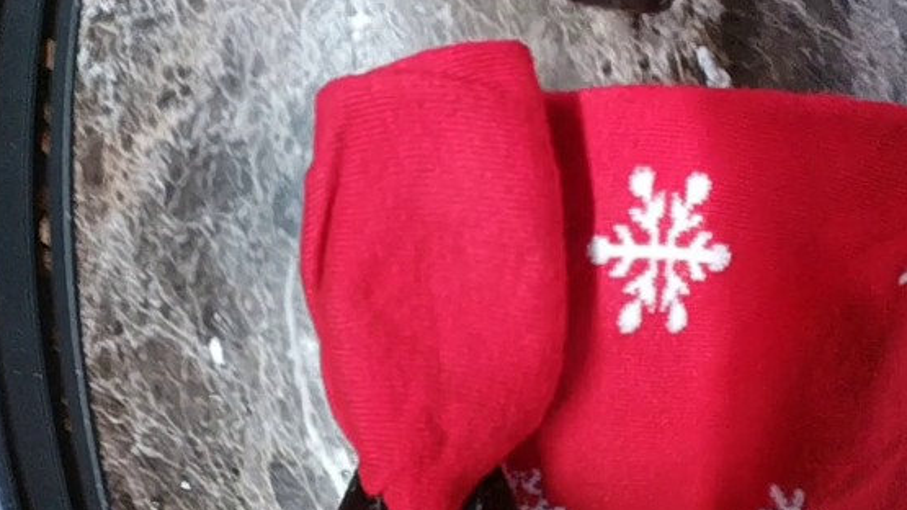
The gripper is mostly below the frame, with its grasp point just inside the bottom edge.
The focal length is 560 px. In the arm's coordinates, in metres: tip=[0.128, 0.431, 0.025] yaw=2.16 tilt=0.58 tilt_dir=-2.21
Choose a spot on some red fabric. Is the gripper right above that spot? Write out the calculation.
Red fabric: at (747, 378)
Going straight down, the gripper lands at: (427, 485)
Error right in the image ~ 0.049 m
Error up in the image ~ 0.015 m
Image right, in the arm's axes = (cos(yaw), sin(yaw)) = (cos(2.16), sin(2.16)) = (-0.556, 0.831)
Image up, in the arm's axes = (-sin(yaw), cos(yaw)) = (-0.831, -0.556)
Move = error right * image right + error up * image up = 0.049 * (-0.556, 0.831) + 0.015 * (-0.831, -0.556) = (-0.040, 0.032) m
New position = tip + move = (0.128, 0.431) + (-0.040, 0.032) = (0.088, 0.463) m
Length of the move = sqrt((-0.040)**2 + 0.032**2) = 0.051 m
Lined up (within 0.02 m)? 0.051 >= 0.02, so no
